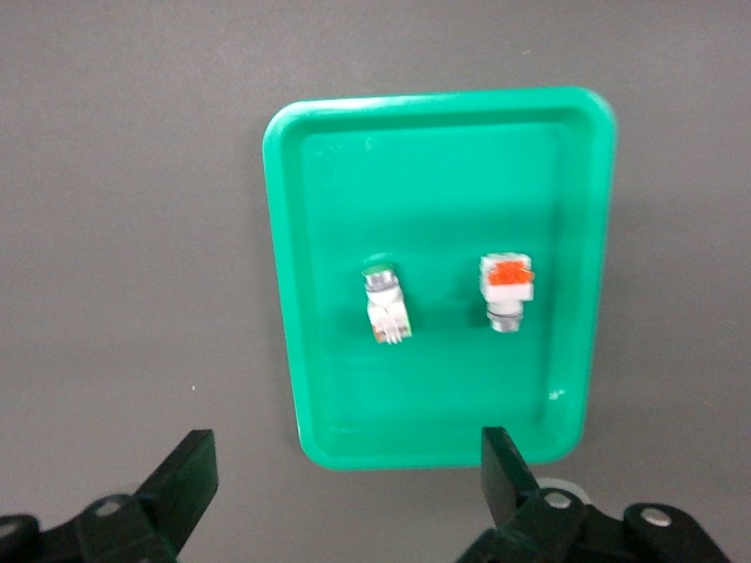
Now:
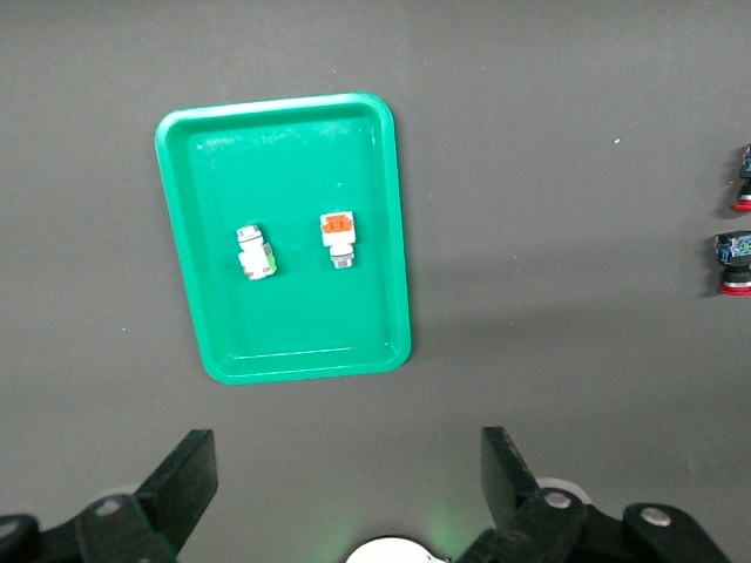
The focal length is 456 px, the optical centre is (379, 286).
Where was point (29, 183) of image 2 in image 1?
[78, 193]
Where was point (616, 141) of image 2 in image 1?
out of view
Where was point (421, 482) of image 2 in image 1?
out of view
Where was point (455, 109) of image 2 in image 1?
[694, 117]
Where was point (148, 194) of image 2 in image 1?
[240, 215]
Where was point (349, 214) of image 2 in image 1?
[524, 259]
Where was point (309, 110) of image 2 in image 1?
[489, 110]
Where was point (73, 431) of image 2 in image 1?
hidden
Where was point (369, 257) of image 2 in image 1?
[535, 314]
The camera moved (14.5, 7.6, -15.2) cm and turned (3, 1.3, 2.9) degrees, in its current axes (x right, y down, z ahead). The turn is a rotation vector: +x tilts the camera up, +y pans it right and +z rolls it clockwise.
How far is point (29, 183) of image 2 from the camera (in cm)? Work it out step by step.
In image 1: (78, 193)
Lens distortion: small
Corrected for the turn = (78, 193) rotated by (-3, -1.3, -2.9) degrees = (62, 232)
Shift in y = 232 - 183 = 49 px
Pixels from centre = 232 - 286 = -54 px
Depth = (focal length * move down - pixels from centre * move ahead) / shift = (456 * 7.6 - (-54) * (-15.2)) / 49 = (3465.6 - 820.8) / 49 = 2644.8 / 49 = 54.0 cm
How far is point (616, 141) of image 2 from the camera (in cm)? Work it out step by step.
In image 1: out of view, so can't triangulate
Estimated depth: about 52.9 cm
